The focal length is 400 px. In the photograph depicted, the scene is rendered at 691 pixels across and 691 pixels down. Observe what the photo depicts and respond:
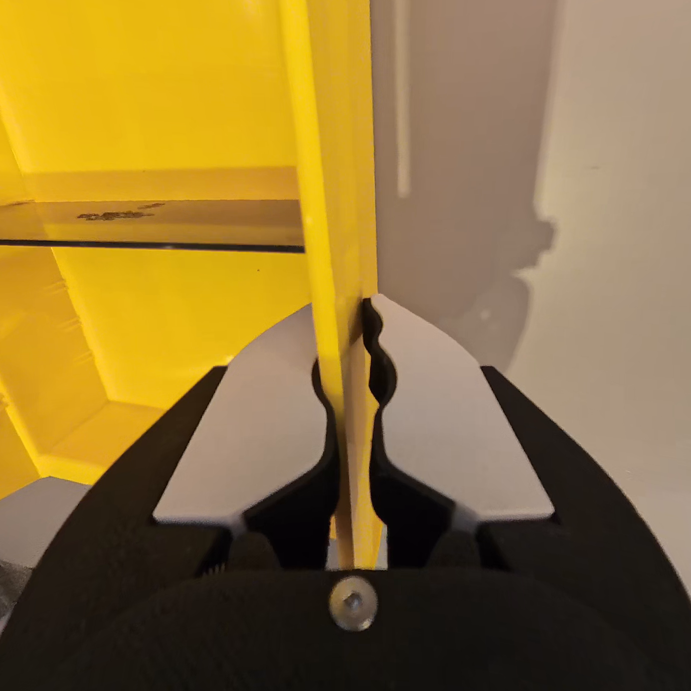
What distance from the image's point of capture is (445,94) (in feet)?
0.459

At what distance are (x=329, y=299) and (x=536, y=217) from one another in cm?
10.5

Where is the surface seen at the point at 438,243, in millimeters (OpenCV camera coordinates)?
(39, -43, 166)

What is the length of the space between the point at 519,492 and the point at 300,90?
8.2 cm

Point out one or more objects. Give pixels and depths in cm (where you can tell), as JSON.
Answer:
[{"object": "empty yellow bin", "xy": [139, 48], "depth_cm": 15.8}, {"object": "clear divider", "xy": [139, 226]}]

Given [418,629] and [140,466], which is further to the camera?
[140,466]

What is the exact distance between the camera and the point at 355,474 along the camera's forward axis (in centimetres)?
12.6

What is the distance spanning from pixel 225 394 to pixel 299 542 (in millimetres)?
34

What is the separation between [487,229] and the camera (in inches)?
6.23

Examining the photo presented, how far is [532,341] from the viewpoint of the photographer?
175 millimetres

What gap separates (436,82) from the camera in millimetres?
139

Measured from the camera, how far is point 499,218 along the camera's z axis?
0.155 m

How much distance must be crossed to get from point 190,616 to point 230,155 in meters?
0.164

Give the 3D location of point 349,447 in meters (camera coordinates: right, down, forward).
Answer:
(0.001, 0.028, 0.116)

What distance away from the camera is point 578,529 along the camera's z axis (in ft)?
0.206

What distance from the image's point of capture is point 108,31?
158 millimetres
